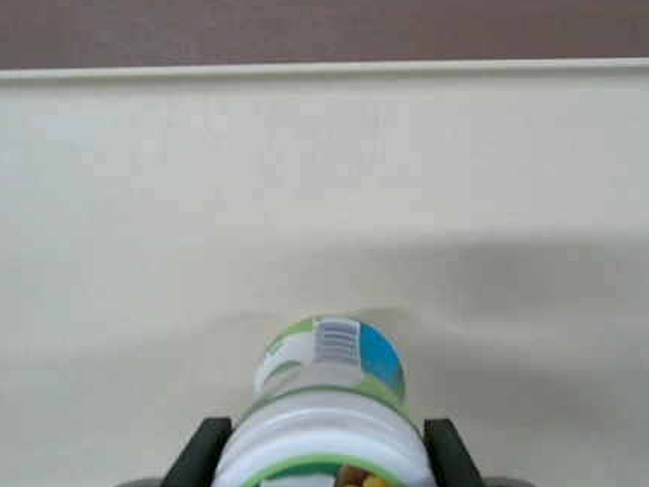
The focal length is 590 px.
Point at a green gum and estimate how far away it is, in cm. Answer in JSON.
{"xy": [325, 480], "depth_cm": 12.3}
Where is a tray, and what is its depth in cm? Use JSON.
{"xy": [73, 222], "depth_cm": 23.9}
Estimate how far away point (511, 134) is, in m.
0.236
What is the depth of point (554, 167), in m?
0.238
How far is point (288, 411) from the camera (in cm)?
13.1
